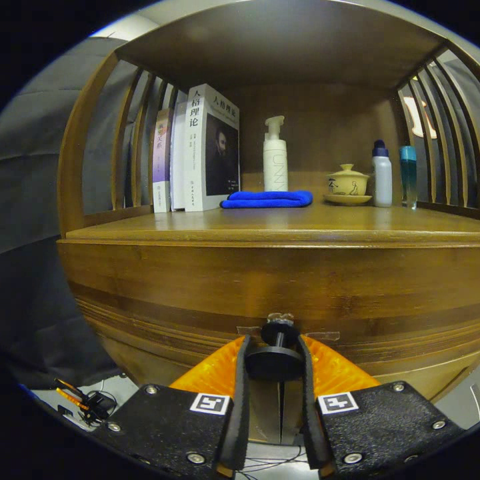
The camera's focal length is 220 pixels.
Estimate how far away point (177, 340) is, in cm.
17.3
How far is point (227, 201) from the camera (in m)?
0.357
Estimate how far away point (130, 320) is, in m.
0.183
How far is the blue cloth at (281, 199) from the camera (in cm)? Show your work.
Real span ≈ 14.7 cm
Endpoints: (225, 200), (312, 199)
Apparent span = √((312 − 225)² + (200 − 199)²) = 87 px
Distance = focal length × real span ÷ apparent span = 220 × 14.7 ÷ 87 = 37.2 cm
